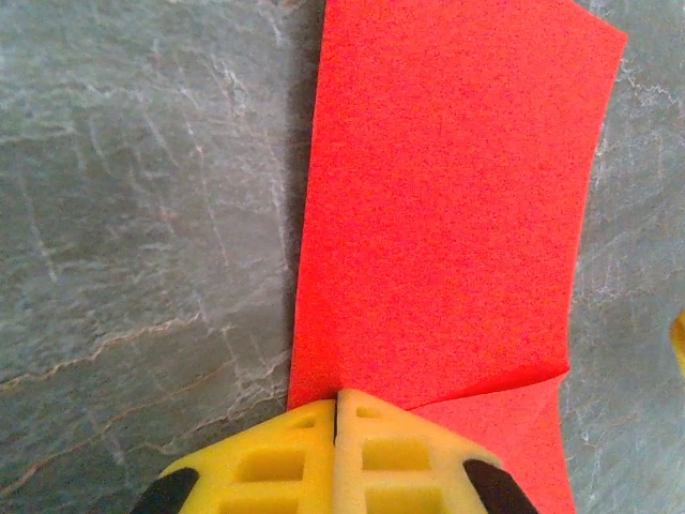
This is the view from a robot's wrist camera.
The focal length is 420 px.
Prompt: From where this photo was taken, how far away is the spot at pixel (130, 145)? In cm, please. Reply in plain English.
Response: Measured from the camera, the spot at pixel (130, 145) is 6.4 centimeters away.

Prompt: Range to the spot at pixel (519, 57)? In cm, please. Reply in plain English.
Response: Measured from the camera, the spot at pixel (519, 57) is 10.1 centimeters away.

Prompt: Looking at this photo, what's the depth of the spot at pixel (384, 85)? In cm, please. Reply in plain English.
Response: From where the picture was taken, the spot at pixel (384, 85) is about 8.3 centimeters away.

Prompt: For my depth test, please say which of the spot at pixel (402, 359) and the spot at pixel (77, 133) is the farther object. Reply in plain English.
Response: Between the spot at pixel (402, 359) and the spot at pixel (77, 133), the one lying at greater depth is the spot at pixel (402, 359).

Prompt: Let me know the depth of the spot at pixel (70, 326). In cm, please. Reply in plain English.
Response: The estimated depth of the spot at pixel (70, 326) from the camera is 6.4 centimeters.

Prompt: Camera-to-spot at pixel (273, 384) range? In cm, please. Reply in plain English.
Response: Along the camera's viewing axis, the spot at pixel (273, 384) is 8.4 centimeters out.

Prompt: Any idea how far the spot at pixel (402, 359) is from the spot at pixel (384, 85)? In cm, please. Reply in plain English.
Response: The actual distance between the spot at pixel (402, 359) and the spot at pixel (384, 85) is close to 6.1 centimeters.

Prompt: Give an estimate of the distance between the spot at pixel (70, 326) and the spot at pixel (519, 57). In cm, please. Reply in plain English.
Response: The actual distance between the spot at pixel (70, 326) and the spot at pixel (519, 57) is close to 11.0 centimeters.

